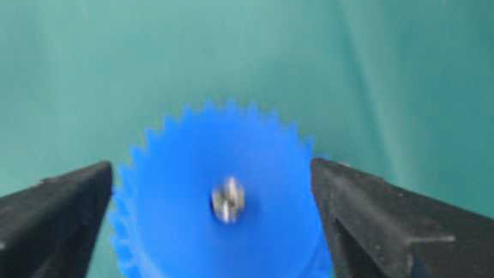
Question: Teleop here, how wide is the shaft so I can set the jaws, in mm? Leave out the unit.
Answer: 12

